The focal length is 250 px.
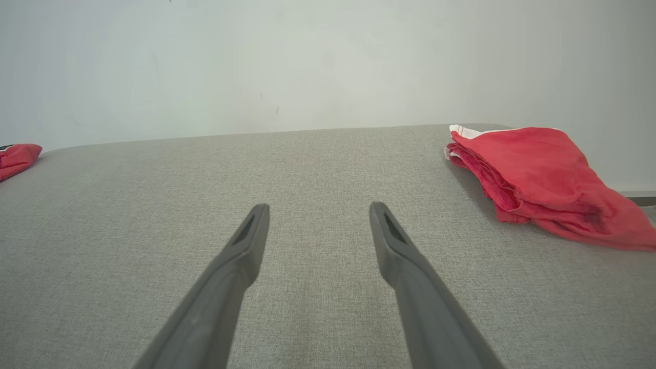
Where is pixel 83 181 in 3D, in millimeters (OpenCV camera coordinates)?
(-353, -29, 346)

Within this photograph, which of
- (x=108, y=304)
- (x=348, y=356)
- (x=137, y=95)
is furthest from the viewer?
(x=137, y=95)

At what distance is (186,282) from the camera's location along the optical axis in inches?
8.19

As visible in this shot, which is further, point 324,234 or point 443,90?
point 443,90

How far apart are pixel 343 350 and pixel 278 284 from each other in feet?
0.233

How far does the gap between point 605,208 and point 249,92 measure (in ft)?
2.083

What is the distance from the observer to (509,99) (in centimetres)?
56.7

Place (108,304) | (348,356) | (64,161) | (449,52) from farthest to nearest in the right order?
(449,52) > (64,161) > (108,304) > (348,356)

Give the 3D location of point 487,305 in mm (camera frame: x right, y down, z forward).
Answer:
(116, 76, 179)

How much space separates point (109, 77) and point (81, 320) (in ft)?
2.142

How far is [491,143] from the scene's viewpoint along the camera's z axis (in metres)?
0.280

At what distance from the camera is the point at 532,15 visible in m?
0.476

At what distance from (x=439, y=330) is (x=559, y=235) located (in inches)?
9.37

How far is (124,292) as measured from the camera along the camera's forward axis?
20.5cm

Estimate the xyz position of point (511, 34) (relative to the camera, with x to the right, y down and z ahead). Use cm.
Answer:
(37.4, -34.4, 49.7)

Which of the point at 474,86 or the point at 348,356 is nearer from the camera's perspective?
the point at 348,356

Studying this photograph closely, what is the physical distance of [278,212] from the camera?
263 millimetres

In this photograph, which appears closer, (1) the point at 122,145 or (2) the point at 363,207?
(2) the point at 363,207

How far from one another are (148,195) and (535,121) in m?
0.795

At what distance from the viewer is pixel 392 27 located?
0.506 metres

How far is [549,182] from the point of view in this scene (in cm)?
23.2

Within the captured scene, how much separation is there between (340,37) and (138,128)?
1.869 feet

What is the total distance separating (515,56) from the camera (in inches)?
20.42
